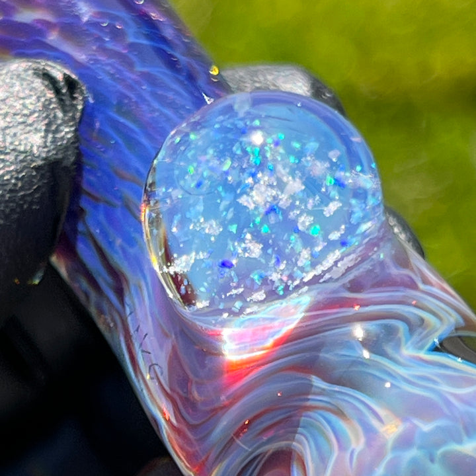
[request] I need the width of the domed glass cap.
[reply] 2.1 centimeters
